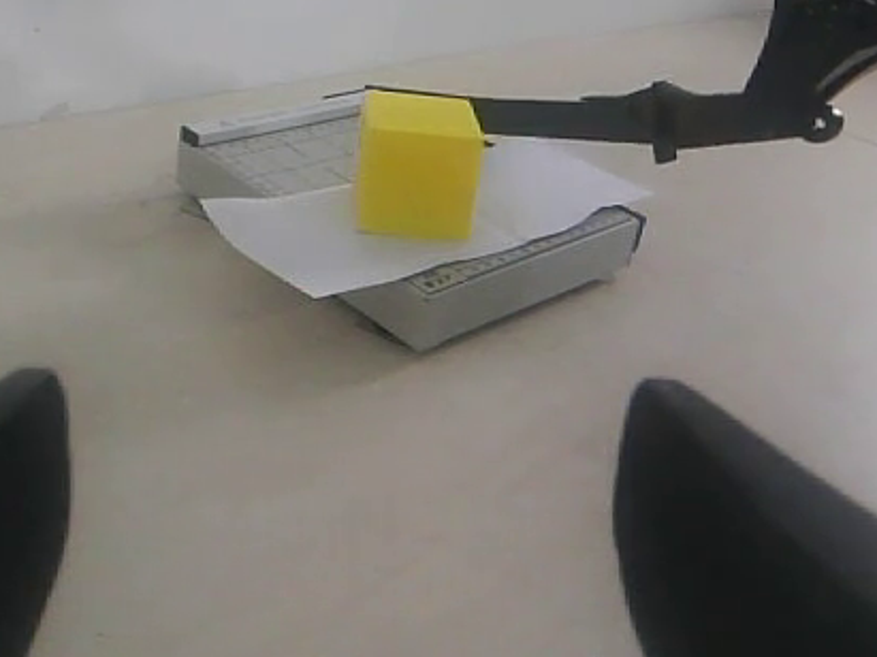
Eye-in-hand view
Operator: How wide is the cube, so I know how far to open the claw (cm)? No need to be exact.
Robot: For the cube, the width is 6 cm.
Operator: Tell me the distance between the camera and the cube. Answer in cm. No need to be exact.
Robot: The cube has a depth from the camera of 54 cm.
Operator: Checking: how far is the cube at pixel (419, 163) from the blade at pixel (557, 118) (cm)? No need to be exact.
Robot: Between the cube and the blade, the distance is 13 cm.
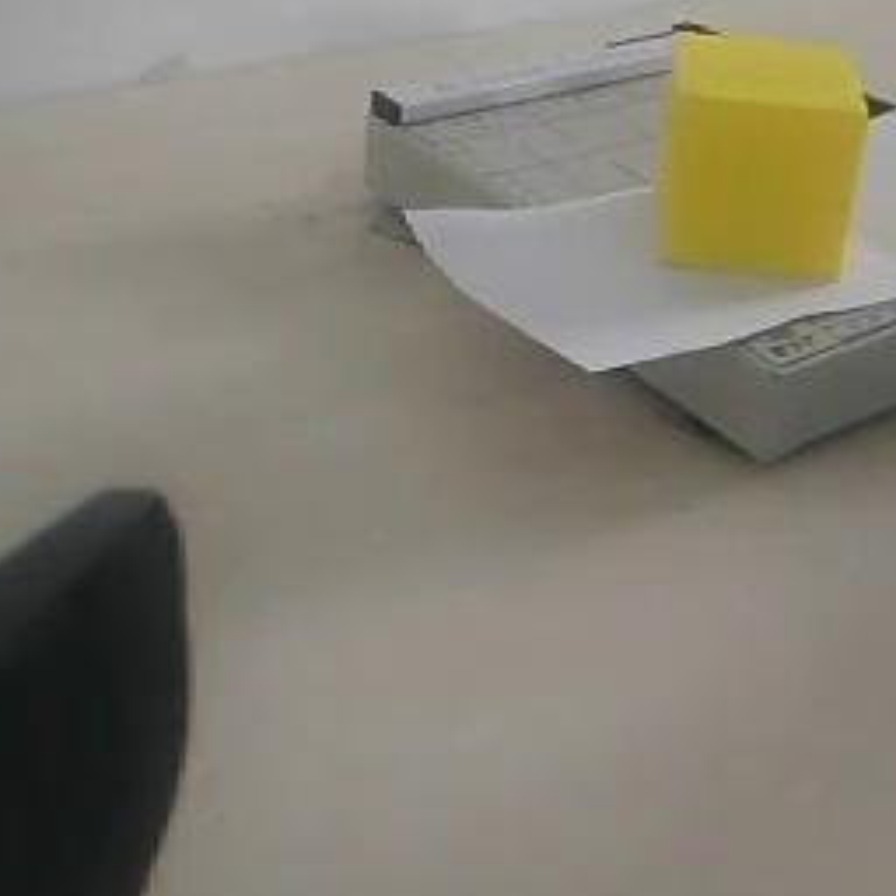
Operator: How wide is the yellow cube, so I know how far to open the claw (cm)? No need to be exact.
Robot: For the yellow cube, the width is 7 cm.
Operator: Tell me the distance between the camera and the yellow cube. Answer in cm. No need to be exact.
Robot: The yellow cube has a depth from the camera of 54 cm.
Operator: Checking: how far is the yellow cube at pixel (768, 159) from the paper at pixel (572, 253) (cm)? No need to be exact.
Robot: Between the yellow cube and the paper, the distance is 7 cm.
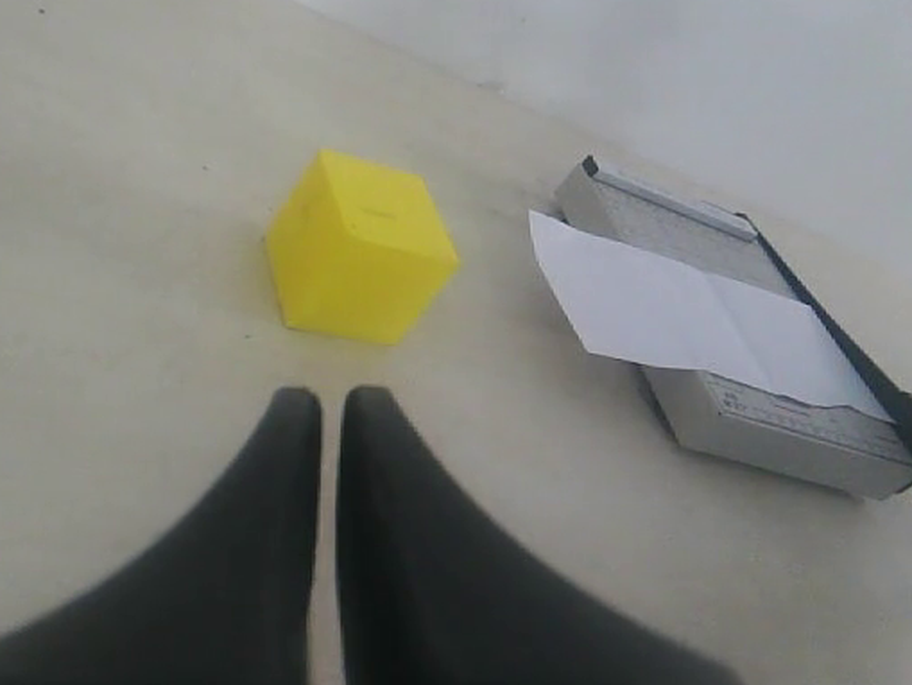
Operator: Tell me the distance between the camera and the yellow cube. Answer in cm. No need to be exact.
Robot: The yellow cube has a depth from the camera of 36 cm.
